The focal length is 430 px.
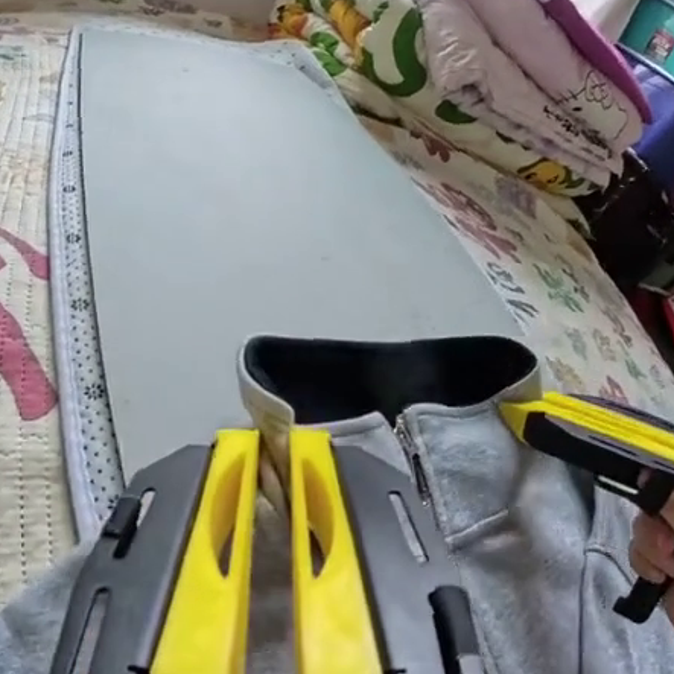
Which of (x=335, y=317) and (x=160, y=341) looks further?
(x=335, y=317)

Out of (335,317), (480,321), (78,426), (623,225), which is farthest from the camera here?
(623,225)

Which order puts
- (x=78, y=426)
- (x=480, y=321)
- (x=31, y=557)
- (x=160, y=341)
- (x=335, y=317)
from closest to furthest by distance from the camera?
(x=31, y=557)
(x=78, y=426)
(x=160, y=341)
(x=335, y=317)
(x=480, y=321)

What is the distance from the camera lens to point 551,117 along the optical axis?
40.49 inches

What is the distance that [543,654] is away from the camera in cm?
25.0

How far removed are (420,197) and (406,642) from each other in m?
0.710

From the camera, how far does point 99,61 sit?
0.557 metres

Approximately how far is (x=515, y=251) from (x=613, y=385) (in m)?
0.313

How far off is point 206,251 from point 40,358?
6.44 inches

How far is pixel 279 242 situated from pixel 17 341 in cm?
25.0

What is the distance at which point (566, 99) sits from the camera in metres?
0.995

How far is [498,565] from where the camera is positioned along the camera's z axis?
0.914ft

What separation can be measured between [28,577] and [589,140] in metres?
1.514

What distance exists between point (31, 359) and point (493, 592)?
357mm

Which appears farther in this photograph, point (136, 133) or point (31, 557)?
point (136, 133)

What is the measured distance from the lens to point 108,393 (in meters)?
0.226

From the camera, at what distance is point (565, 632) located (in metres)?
0.274

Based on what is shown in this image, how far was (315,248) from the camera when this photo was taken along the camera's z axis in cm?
43.3

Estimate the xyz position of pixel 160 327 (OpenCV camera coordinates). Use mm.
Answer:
(-118, -9, 276)

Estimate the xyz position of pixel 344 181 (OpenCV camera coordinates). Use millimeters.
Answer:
(15, -215, 586)

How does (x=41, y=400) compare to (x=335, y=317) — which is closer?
(x=41, y=400)

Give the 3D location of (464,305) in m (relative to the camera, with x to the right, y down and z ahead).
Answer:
(0.155, -0.042, 0.518)

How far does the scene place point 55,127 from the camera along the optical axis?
1.311 feet
